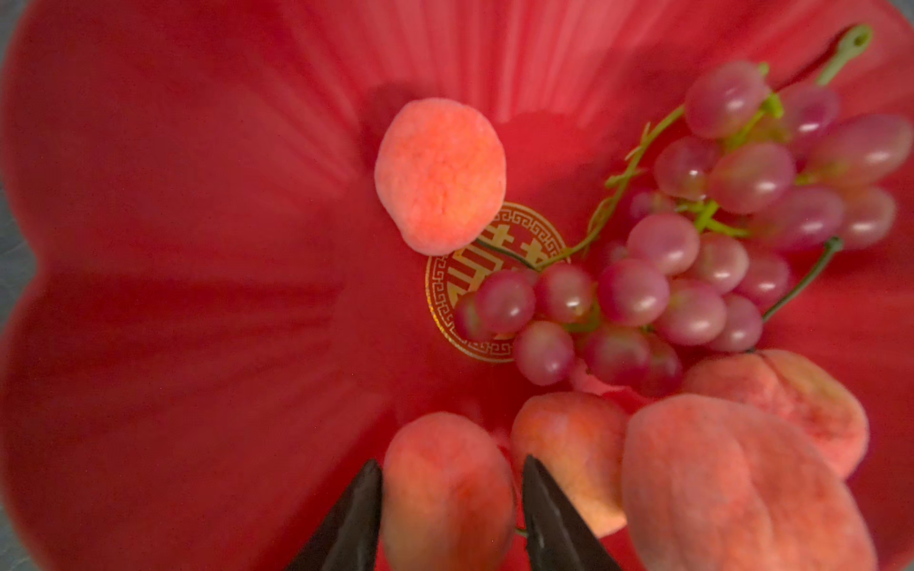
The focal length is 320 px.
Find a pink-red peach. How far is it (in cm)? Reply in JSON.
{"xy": [439, 167], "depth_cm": 8.9}
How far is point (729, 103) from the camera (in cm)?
8.7
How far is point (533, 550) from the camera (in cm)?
8.4
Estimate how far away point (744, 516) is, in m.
0.06
